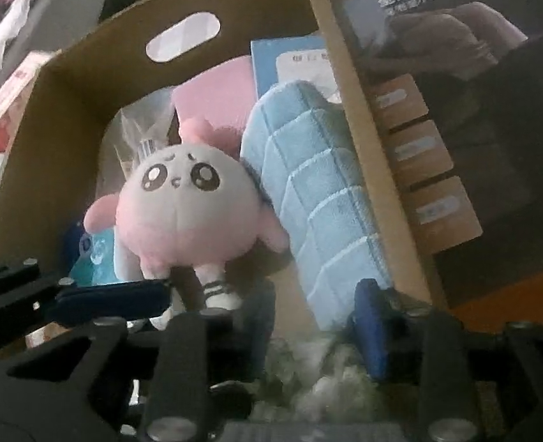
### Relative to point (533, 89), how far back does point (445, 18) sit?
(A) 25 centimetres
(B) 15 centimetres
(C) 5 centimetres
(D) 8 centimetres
(D) 8 centimetres

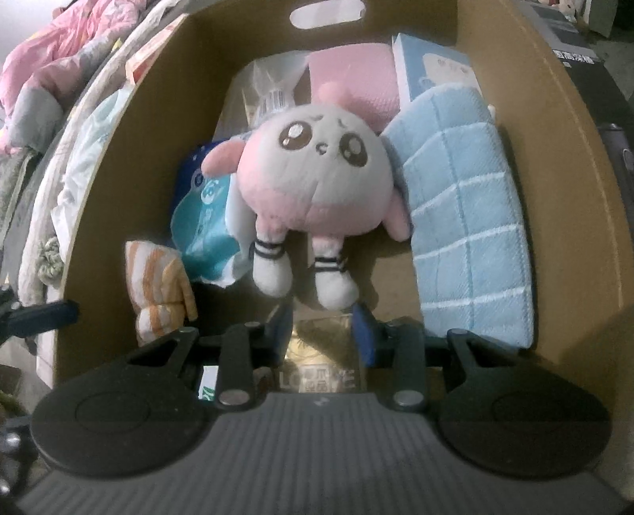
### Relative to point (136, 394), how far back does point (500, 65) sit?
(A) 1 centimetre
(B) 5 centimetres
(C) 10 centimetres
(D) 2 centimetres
(C) 10 centimetres

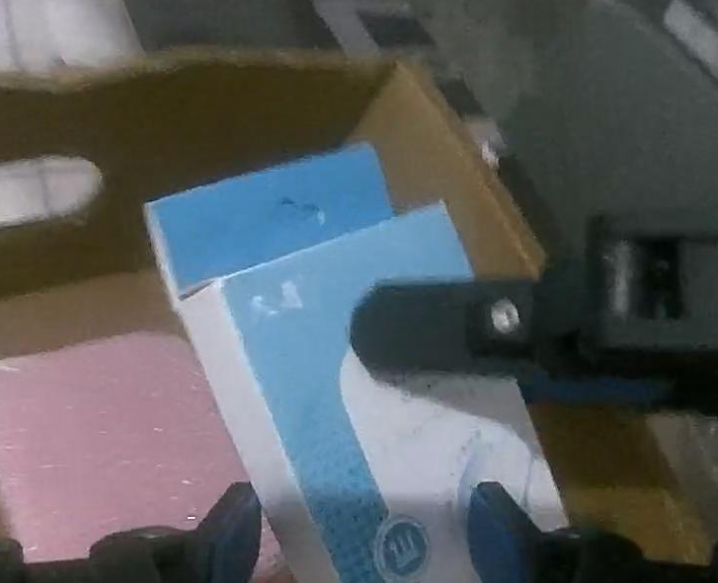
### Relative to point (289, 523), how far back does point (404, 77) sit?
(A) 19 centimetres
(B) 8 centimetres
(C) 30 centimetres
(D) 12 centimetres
(D) 12 centimetres

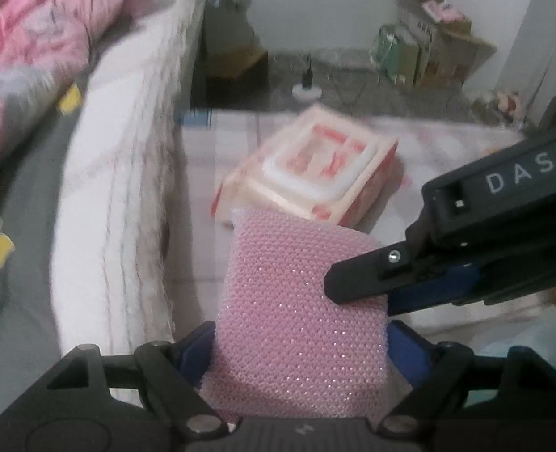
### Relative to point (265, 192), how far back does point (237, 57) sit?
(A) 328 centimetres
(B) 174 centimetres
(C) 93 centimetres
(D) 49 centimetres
(C) 93 centimetres

